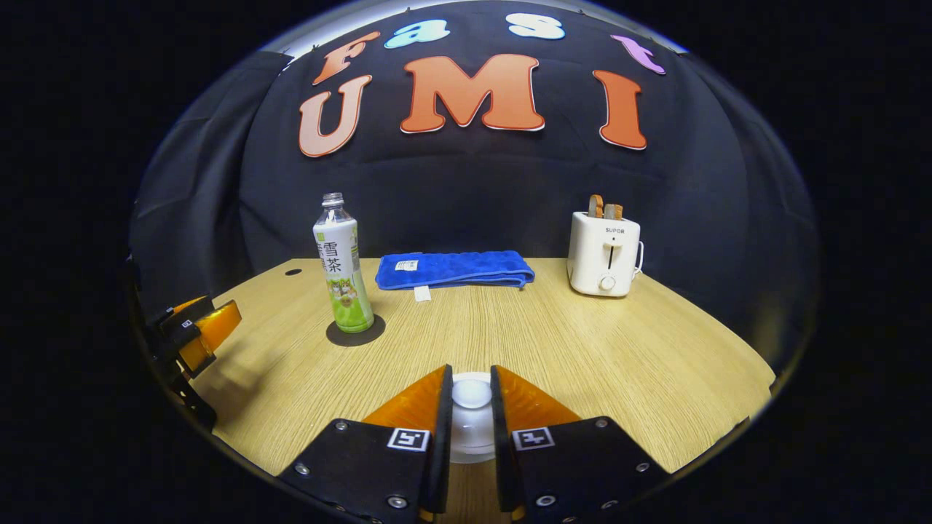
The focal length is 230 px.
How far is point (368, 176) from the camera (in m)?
0.562
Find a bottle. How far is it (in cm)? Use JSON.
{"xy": [335, 226], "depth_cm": 25.8}
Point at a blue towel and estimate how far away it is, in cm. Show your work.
Location: (496, 268)
Endpoints: (378, 271), (530, 268)
Span in the image = √((530 - 378)² + (271 - 268)²) = 152 px
Actual span ≈ 35.4 cm
Distance = focal length × actual span / span in the image = 230 × 35.4 / 152 = 53.6 cm
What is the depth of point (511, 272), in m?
0.497
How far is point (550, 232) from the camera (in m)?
0.615
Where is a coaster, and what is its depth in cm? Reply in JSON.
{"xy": [344, 339], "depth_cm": 29.4}
